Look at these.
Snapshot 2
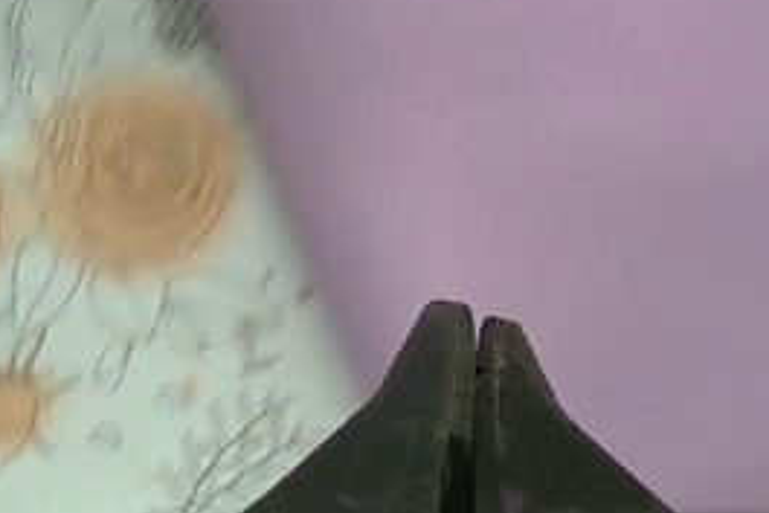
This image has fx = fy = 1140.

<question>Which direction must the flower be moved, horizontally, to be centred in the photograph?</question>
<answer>right</answer>
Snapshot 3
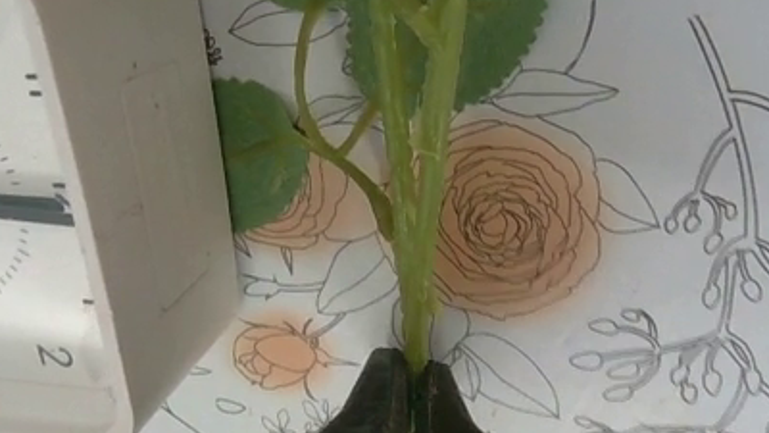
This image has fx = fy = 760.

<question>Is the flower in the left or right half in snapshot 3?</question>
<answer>right</answer>
